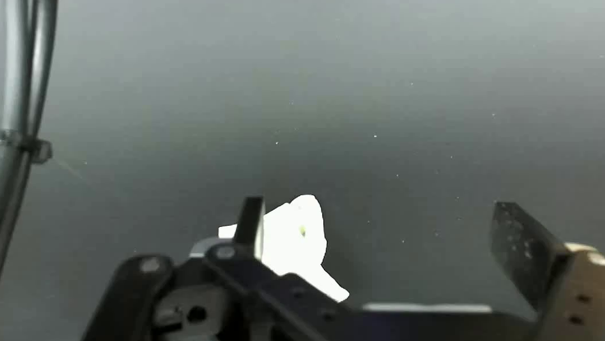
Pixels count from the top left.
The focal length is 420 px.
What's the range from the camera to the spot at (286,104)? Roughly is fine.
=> About 51 cm.
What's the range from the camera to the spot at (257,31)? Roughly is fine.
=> About 48 cm.
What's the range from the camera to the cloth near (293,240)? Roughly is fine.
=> About 51 cm.
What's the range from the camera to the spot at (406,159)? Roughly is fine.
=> About 53 cm.
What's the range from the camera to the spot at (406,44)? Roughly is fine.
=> About 49 cm.
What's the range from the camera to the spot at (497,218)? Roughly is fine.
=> About 15 cm.
